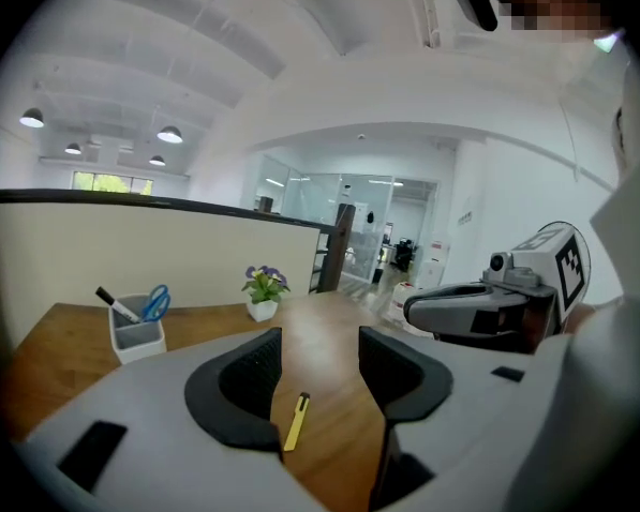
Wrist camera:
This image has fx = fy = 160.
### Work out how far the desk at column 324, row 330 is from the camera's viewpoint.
43 centimetres

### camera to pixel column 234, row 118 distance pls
273 centimetres

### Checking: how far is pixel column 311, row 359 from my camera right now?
32 centimetres

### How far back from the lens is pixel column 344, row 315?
53 centimetres

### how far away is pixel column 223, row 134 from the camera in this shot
299 centimetres

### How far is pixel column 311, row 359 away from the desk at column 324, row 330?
12 centimetres

